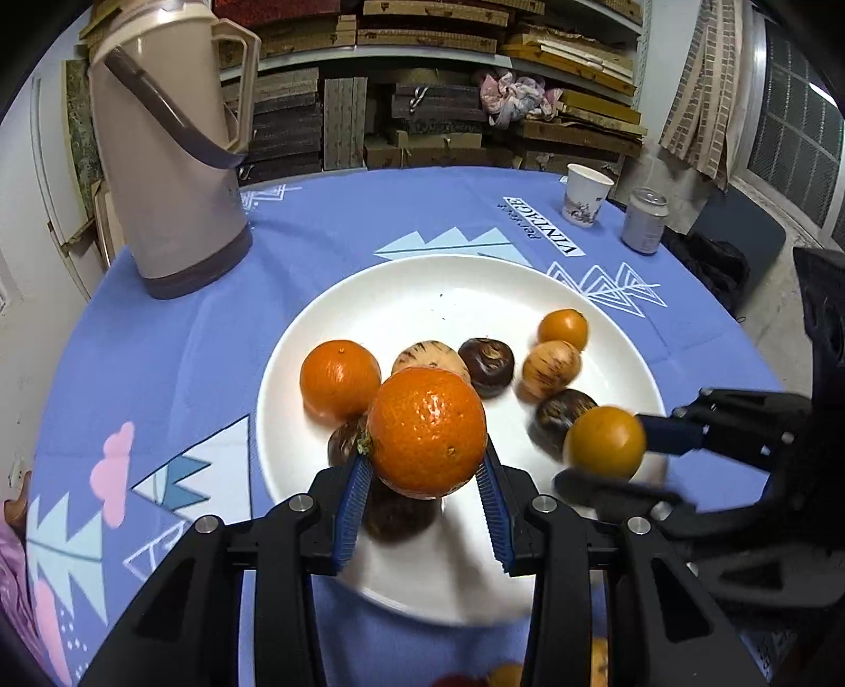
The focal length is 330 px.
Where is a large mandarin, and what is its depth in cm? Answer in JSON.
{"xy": [426, 431], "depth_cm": 9.3}
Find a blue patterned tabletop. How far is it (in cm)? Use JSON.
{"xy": [159, 348], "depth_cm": 23.1}
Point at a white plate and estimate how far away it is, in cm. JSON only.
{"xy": [423, 285], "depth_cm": 26.3}
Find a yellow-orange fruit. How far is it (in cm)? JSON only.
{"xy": [606, 442], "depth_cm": 11.3}
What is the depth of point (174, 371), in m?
0.216
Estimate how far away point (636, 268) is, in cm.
36.1
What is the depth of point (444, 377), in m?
0.109
